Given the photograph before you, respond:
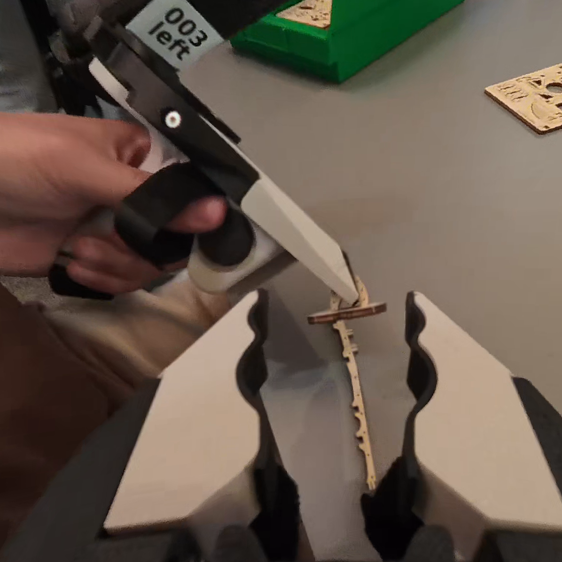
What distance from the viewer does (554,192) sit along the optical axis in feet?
0.937

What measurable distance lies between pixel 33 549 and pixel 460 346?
3.78 inches

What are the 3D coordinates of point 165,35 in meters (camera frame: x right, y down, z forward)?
(-0.051, -0.114, 0.215)

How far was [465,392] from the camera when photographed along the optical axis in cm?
7.8

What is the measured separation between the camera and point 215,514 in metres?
0.062

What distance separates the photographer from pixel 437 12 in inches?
19.92

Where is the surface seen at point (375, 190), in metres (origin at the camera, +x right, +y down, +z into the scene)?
(0.086, -0.073, 0.329)

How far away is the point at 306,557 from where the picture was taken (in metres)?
0.167

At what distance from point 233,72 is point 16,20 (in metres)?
0.530

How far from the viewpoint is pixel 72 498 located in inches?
2.64

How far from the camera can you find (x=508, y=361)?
0.674ft

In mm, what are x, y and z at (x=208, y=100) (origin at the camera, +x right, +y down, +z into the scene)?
(-71, -192, 476)

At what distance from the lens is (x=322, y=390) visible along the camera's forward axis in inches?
8.70

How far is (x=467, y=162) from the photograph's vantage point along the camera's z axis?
329 mm
